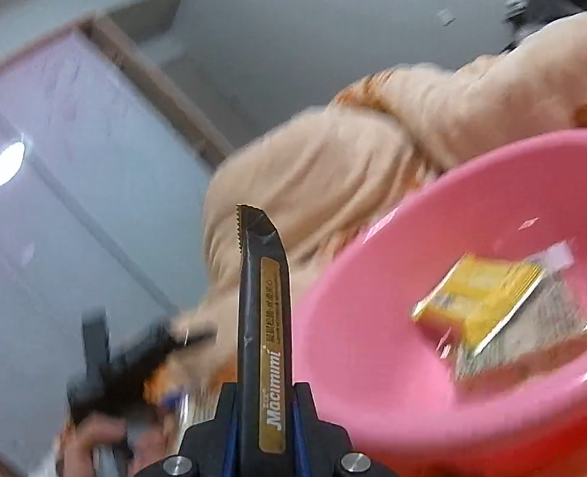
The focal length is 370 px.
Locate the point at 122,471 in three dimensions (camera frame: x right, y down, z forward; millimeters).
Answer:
(-136, 182, 229)

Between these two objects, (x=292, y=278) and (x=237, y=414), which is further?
(x=292, y=278)

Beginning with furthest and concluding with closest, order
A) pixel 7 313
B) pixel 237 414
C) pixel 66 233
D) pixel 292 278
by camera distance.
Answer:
pixel 66 233 > pixel 7 313 > pixel 292 278 > pixel 237 414

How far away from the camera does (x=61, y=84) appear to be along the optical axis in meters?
1.725

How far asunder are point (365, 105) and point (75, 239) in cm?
162.8

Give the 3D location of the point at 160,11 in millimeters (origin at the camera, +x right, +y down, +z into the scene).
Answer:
(-1019, -1944, 2525)

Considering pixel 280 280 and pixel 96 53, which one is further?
pixel 96 53

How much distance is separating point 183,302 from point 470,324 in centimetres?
190.6

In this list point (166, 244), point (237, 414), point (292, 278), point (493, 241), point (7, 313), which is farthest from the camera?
point (166, 244)

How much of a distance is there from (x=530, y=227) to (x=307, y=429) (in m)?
0.303

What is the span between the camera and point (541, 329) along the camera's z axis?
0.207m

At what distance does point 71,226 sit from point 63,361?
0.701 metres

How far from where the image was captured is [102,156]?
6.042 ft

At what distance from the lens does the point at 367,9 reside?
2.008m

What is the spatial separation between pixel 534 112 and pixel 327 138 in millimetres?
305

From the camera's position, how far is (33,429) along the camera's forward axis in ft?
4.369

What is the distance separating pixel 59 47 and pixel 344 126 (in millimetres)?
2151

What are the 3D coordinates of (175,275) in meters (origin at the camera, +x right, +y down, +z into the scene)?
(-0.654, 0.194, 1.981)

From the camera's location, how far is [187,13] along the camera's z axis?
268.0 centimetres

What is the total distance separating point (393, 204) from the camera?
21.14 inches

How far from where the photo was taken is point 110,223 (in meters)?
1.808

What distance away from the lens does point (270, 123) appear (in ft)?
10.013

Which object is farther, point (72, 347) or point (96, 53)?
point (96, 53)
